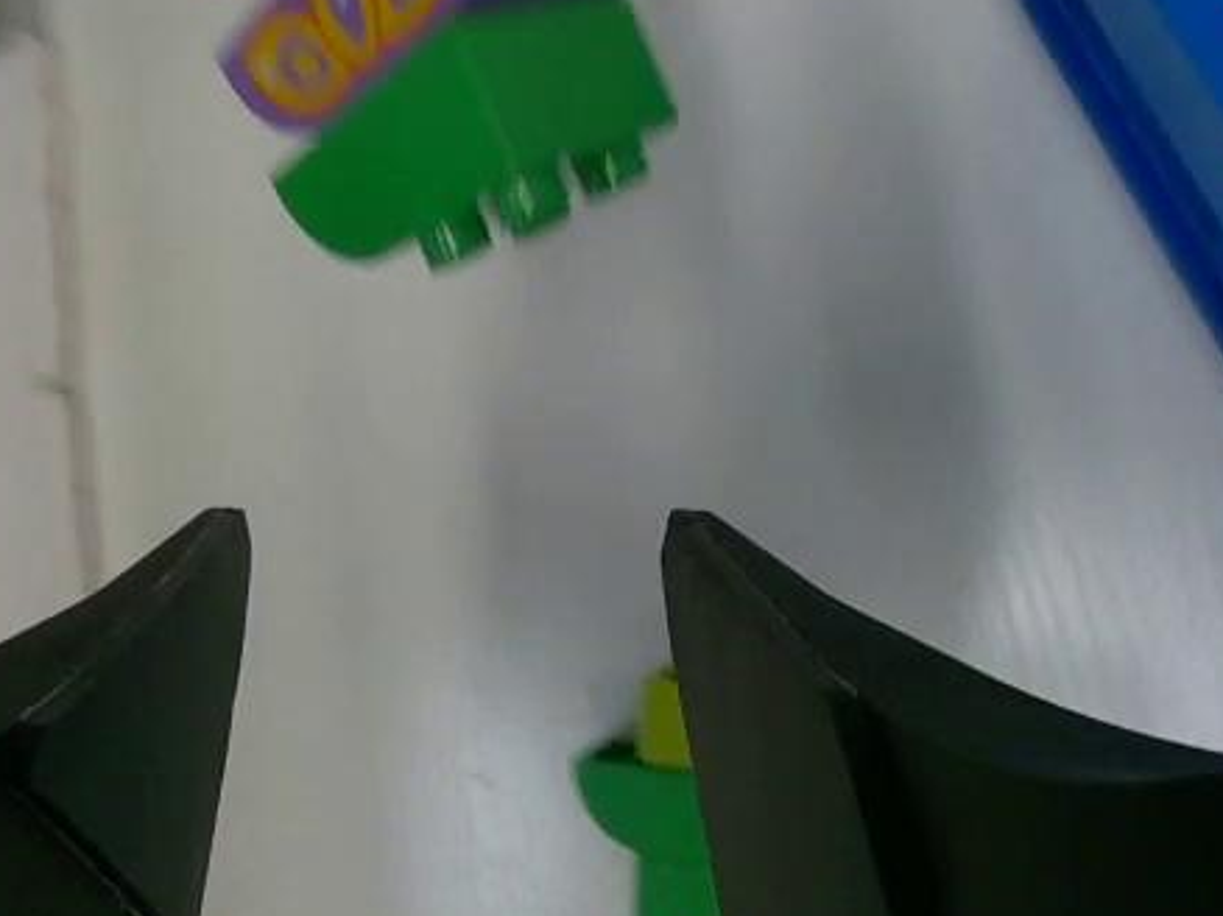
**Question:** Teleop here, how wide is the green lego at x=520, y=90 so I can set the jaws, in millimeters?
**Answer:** 24 mm

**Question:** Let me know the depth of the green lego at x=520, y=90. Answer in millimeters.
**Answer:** 124 mm

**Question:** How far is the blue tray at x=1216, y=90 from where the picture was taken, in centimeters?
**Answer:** 17.7 cm

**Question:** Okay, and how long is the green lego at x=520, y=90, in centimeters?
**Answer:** 5.2 cm

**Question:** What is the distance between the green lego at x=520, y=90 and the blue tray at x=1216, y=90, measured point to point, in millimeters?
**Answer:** 128 mm

